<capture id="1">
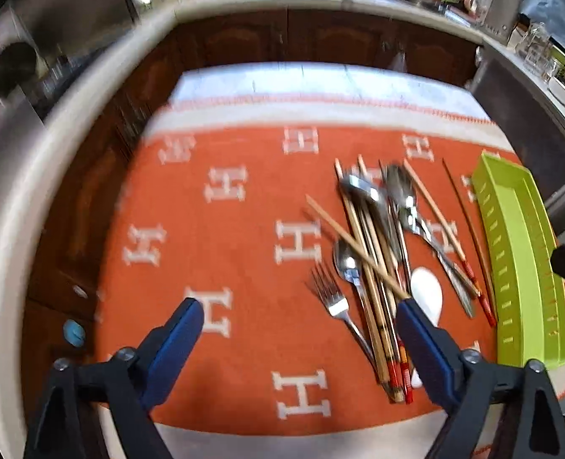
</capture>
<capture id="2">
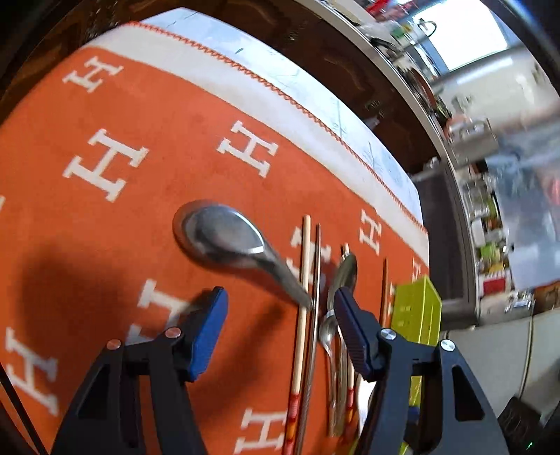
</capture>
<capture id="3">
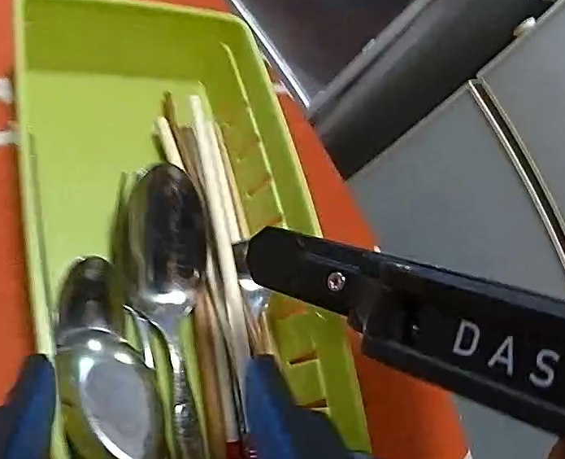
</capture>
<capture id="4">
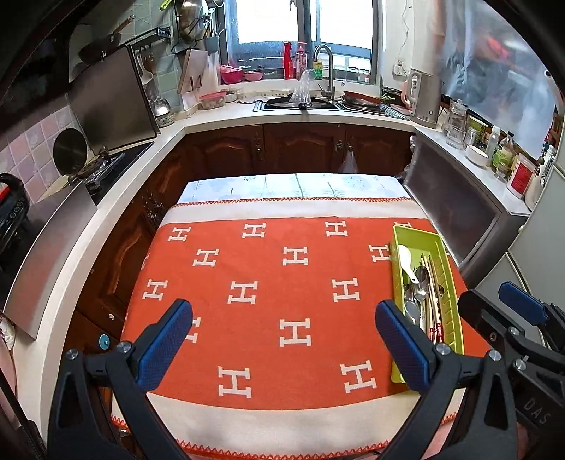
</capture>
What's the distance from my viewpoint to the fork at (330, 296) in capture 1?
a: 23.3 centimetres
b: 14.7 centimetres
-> a: 23.3 centimetres
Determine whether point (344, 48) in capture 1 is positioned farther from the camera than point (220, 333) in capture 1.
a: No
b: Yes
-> b: Yes
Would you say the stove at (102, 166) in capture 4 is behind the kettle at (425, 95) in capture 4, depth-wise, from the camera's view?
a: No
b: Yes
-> a: No
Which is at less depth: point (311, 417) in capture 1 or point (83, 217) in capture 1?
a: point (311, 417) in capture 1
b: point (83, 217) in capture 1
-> a: point (311, 417) in capture 1
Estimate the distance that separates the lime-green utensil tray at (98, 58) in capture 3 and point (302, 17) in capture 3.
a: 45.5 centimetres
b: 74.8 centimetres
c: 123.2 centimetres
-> a: 45.5 centimetres
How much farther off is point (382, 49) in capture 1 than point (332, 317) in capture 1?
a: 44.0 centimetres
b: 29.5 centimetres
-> a: 44.0 centimetres
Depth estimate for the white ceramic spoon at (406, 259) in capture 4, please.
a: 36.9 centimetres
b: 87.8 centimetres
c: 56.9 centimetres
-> a: 36.9 centimetres
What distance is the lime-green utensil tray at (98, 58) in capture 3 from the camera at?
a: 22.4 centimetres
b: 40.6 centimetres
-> a: 22.4 centimetres
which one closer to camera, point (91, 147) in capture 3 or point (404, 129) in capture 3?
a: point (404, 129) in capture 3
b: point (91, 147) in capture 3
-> b: point (91, 147) in capture 3
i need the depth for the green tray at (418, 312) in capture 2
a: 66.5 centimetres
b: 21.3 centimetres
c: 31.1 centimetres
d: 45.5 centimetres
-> b: 21.3 centimetres
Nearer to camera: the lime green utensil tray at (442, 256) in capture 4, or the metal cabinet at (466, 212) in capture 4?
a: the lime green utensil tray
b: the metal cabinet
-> a: the lime green utensil tray
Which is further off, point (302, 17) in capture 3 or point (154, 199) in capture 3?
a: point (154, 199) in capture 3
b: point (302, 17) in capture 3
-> b: point (302, 17) in capture 3
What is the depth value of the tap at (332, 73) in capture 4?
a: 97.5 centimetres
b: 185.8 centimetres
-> a: 97.5 centimetres
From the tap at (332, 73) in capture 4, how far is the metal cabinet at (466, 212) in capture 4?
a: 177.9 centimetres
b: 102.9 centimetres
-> b: 102.9 centimetres
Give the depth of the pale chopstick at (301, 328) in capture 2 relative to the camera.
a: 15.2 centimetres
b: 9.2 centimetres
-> a: 15.2 centimetres
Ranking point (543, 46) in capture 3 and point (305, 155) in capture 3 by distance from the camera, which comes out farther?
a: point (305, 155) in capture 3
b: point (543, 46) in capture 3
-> b: point (543, 46) in capture 3
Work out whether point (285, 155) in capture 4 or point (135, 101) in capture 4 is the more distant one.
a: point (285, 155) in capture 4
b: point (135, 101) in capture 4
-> a: point (285, 155) in capture 4
